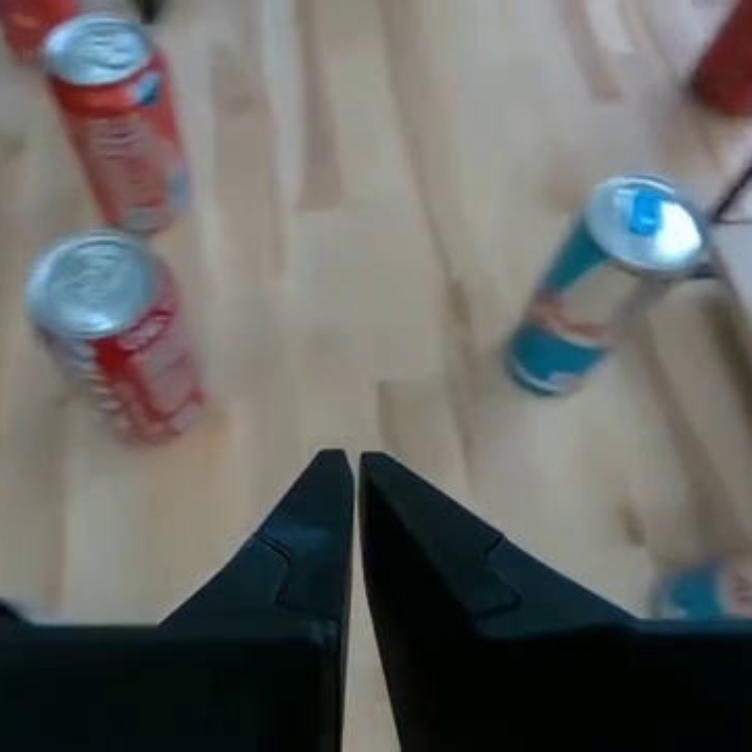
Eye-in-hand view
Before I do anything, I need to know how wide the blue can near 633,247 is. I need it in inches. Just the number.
1.9
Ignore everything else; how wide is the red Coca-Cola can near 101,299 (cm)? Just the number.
5.7
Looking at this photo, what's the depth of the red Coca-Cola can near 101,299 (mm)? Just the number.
283
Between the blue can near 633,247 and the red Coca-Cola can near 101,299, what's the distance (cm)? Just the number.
22.4
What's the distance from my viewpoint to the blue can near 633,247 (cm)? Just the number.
28.3
